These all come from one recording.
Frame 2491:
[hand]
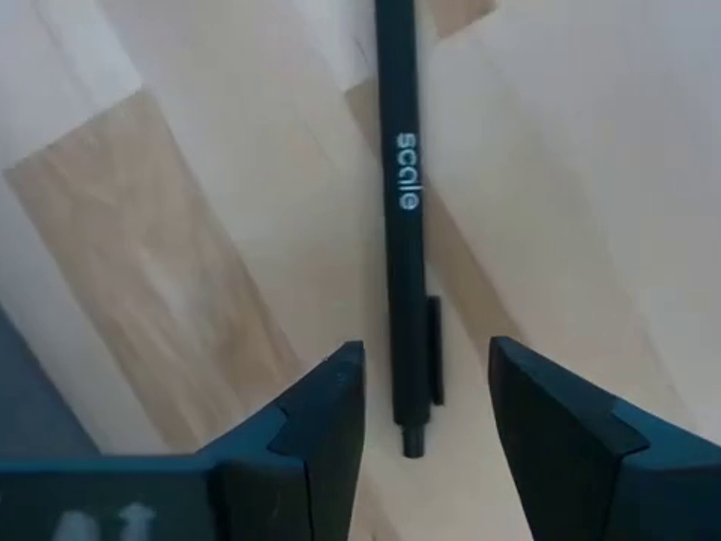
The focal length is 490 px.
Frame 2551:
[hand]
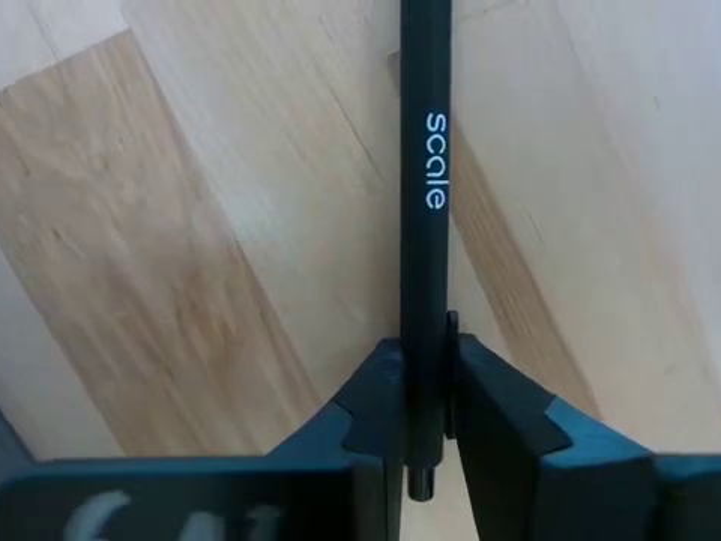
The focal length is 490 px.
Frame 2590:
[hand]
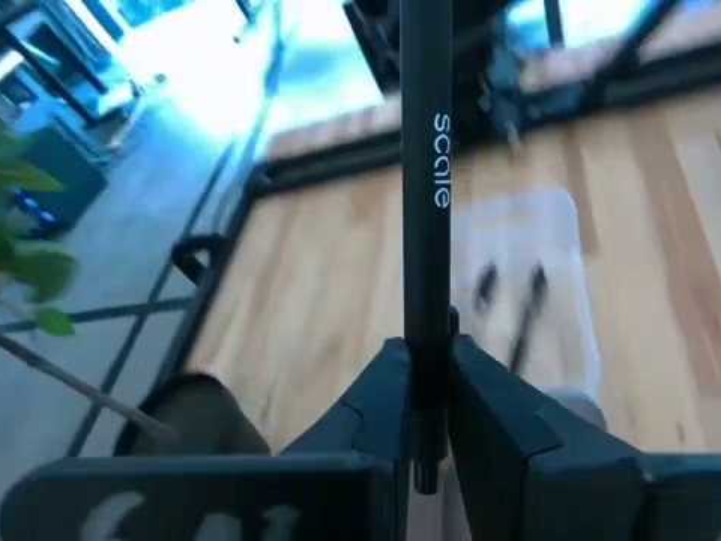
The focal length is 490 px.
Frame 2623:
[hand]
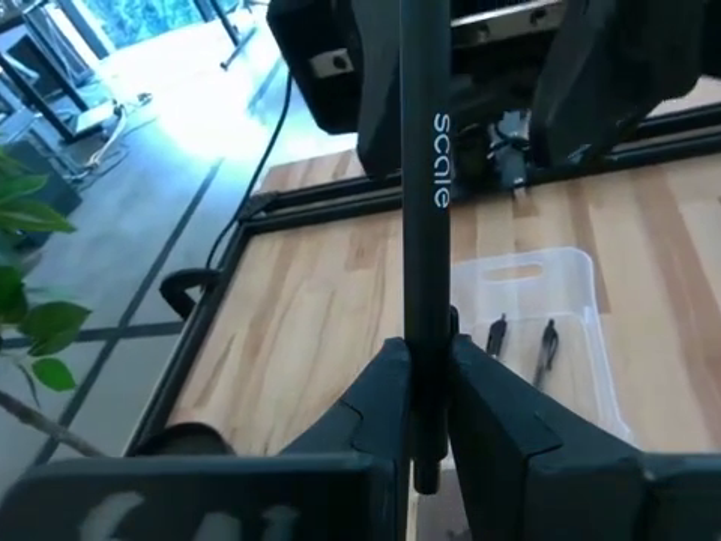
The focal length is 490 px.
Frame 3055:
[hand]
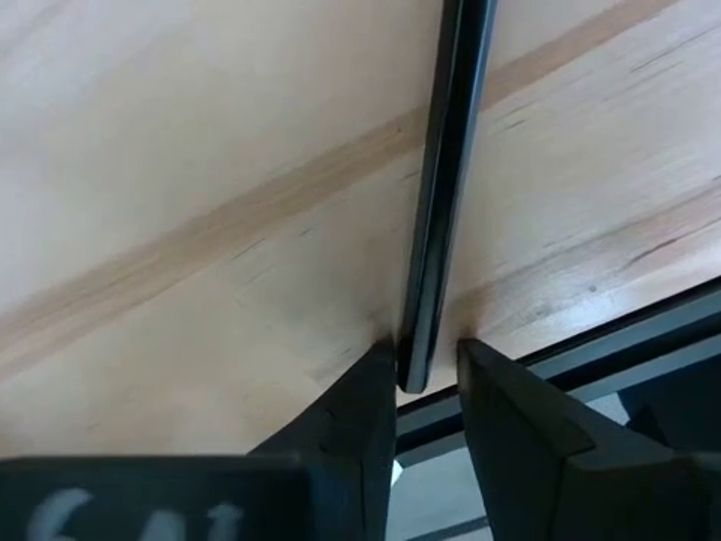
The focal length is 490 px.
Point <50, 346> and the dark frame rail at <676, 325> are 4.9 inches apart.
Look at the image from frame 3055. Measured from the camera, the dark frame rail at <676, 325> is 3.4 inches away.
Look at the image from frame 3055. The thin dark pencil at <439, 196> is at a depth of 2.9 inches.
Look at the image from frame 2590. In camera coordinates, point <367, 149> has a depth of 29.0 inches.
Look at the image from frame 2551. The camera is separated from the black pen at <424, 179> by 3.8 inches.
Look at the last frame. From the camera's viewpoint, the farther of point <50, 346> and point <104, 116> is point <50, 346>.
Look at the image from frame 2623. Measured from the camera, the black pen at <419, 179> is 3.4 inches away.
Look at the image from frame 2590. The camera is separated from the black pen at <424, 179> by 3.4 inches.
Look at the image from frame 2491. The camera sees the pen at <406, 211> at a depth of 4.9 inches.
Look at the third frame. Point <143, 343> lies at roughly 84.5 inches from the camera.
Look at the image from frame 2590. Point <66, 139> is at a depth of 132.8 inches.
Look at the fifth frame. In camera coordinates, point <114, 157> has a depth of 3.1 inches.
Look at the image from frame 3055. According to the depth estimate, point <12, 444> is 4.7 inches from the camera.
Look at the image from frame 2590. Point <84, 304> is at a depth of 101.7 inches.
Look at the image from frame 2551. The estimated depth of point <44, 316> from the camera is 4.1 inches.
